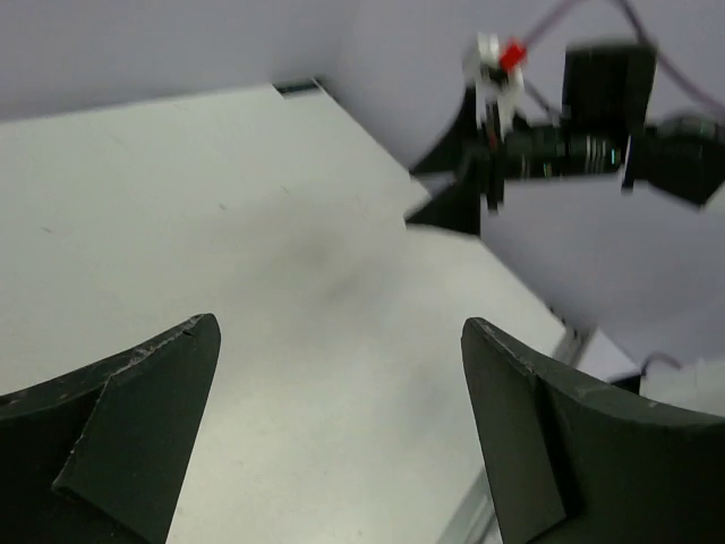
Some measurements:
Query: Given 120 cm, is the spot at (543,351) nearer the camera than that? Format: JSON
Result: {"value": true}
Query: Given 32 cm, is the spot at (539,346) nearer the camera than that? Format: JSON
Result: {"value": false}
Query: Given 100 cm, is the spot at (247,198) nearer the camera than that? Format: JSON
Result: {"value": true}
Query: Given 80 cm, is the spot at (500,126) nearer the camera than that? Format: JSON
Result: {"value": true}
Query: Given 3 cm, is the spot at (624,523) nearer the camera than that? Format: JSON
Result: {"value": false}
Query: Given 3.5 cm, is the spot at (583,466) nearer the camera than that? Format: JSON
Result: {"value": false}
